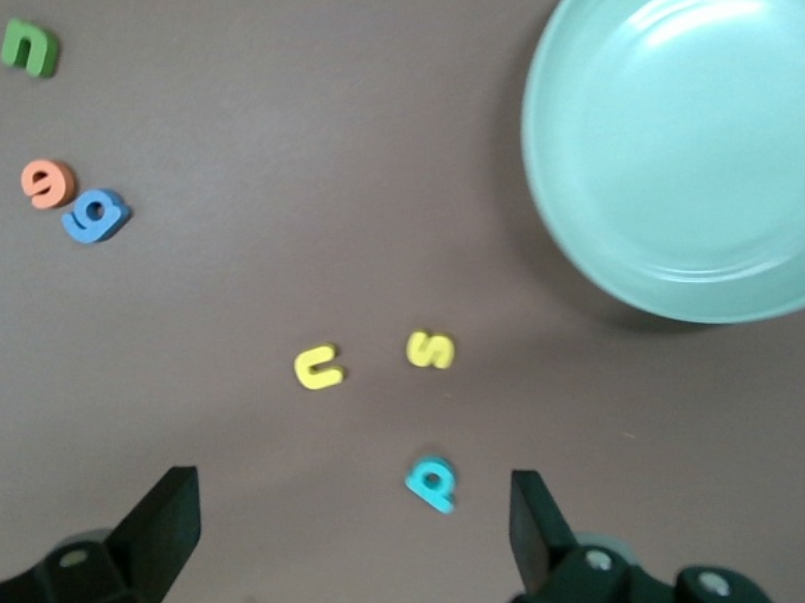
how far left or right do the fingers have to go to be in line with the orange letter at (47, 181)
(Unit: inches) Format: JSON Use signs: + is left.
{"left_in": 7}

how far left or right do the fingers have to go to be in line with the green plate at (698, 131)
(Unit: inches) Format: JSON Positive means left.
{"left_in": -7}

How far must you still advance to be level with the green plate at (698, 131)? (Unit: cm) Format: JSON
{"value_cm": 12}

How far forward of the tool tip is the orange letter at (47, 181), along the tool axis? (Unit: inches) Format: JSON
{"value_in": 6}

